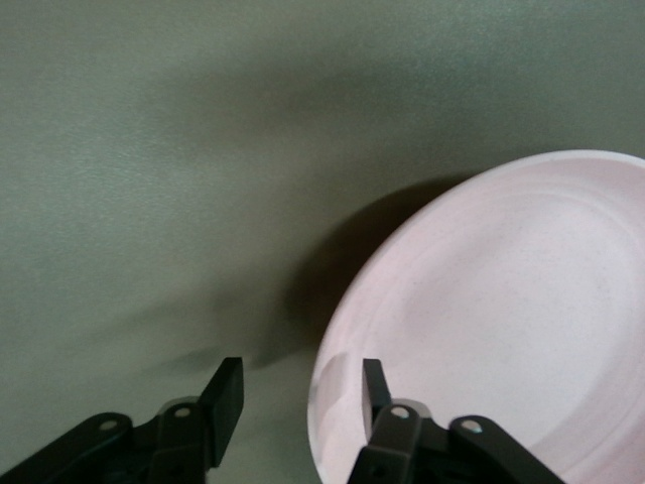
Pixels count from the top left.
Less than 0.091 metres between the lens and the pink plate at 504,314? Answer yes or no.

No

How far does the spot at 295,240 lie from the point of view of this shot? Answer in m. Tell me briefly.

I'd estimate 0.162 metres.

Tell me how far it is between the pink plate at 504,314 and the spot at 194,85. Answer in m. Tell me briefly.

Just about 0.166 metres.

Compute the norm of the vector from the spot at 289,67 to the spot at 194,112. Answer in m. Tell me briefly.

Around 0.039 metres.

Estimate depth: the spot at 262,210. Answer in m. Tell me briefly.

That's 0.156 metres.

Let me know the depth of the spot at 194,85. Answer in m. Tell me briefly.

Depth: 0.140 metres.

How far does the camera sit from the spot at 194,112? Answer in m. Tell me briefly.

That's 0.143 metres.

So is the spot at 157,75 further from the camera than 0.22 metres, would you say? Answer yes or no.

No

